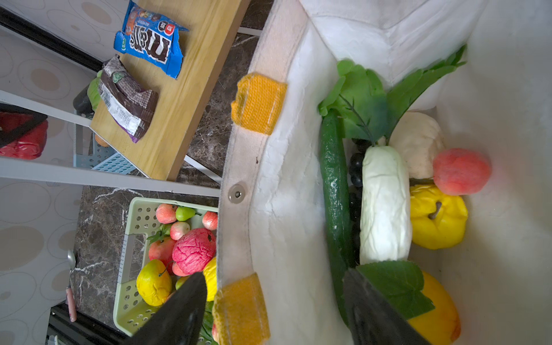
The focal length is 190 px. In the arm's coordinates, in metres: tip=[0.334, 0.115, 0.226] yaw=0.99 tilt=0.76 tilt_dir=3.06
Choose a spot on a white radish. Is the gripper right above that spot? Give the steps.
White radish: at (385, 205)
Where the gripper would land: (326, 238)
Error right in the picture ≈ 0.060 m
Error up in the picture ≈ 0.034 m
Picture right, in the arm's axes = (cos(yaw), sin(yaw)) = (cos(0.99), sin(0.99)) = (0.549, 0.836)
Picture up, in the arm's axes = (-sin(yaw), cos(yaw)) = (-0.836, 0.549)
Move = error right × picture right + error up × picture up = 0.060 × (0.549, 0.836) + 0.034 × (-0.836, 0.549) = (0.005, 0.069) m
Target = tip + move = (0.334, 0.115) + (0.005, 0.069) = (0.339, 0.184) m
Length of the move = √(0.005² + 0.069²) = 0.069 m
Lined up (within 0.02 m)? 0.069 ≥ 0.02, so no
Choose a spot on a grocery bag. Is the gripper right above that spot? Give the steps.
Grocery bag: at (287, 179)
Where the gripper would land: (326, 238)
Error right in the picture ≈ -0.023 m
Error up in the picture ≈ 0.058 m
Picture right, in the arm's axes = (cos(yaw), sin(yaw)) = (cos(0.99), sin(0.99)) = (0.549, 0.836)
Picture up, in the arm's axes = (-sin(yaw), cos(yaw)) = (-0.836, 0.549)
Move = error right × picture right + error up × picture up = -0.023 × (0.549, 0.836) + 0.058 × (-0.836, 0.549) = (-0.061, 0.013) m
Target = tip + move = (0.334, 0.115) + (-0.061, 0.013) = (0.273, 0.128) m
Length of the move = √((-0.061)² + 0.013²) = 0.062 m
Lined up (within 0.02 m)? 0.062 ≥ 0.02, so no
